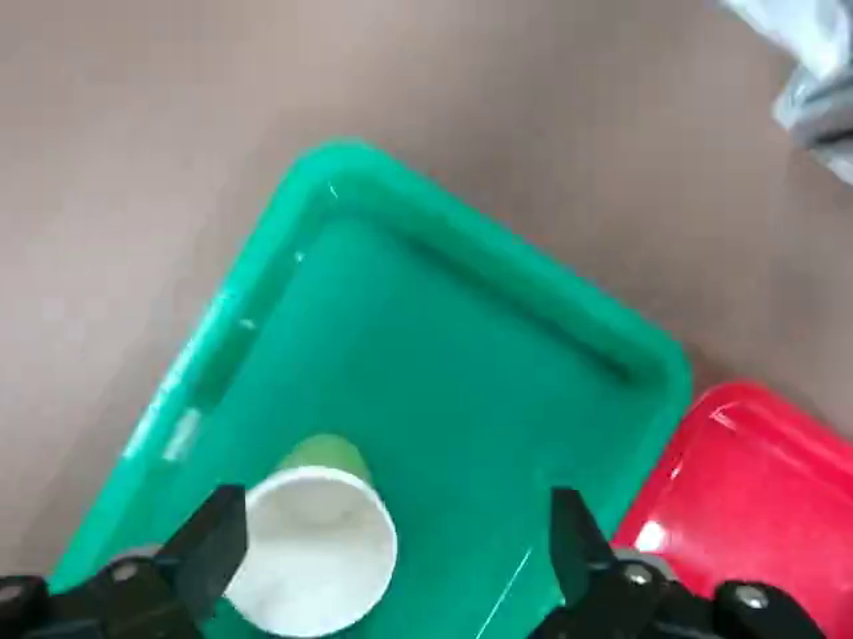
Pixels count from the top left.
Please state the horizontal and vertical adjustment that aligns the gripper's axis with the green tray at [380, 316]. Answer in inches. Go 0.9 in to the left and 1.5 in up.
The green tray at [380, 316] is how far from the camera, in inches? The depth is 12.1 in.
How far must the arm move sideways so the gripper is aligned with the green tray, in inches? Probably 0.9 in to the left.
